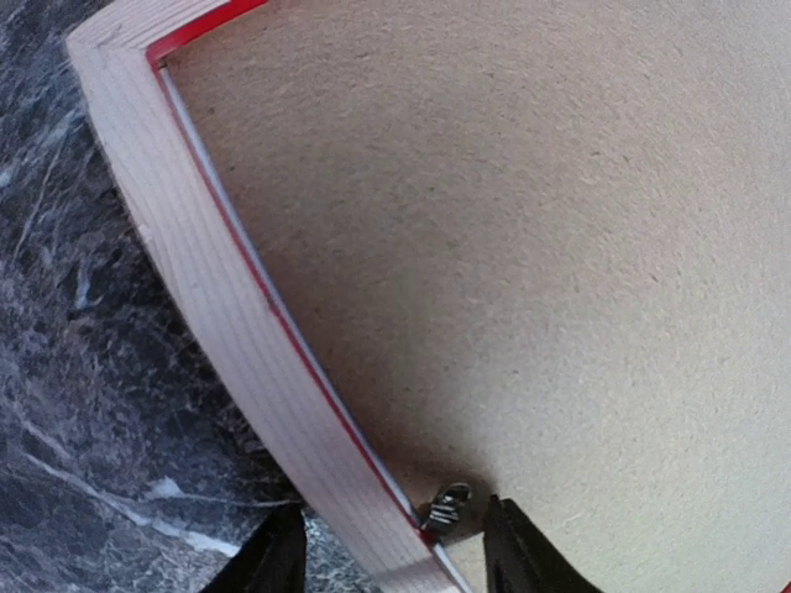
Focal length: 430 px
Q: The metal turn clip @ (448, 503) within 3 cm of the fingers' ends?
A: Yes
